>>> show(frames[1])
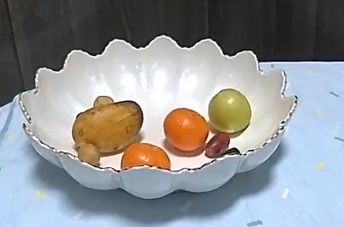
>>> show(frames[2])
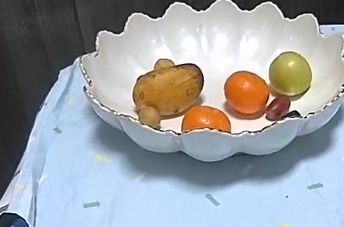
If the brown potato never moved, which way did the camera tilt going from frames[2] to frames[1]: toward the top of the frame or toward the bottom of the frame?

Toward the top of the frame

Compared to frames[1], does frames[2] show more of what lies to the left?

Yes

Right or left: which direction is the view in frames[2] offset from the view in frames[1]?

Left

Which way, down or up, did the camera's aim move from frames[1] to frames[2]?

Down

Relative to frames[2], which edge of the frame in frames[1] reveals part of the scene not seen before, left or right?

Right

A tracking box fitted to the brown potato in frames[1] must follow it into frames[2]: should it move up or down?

Up

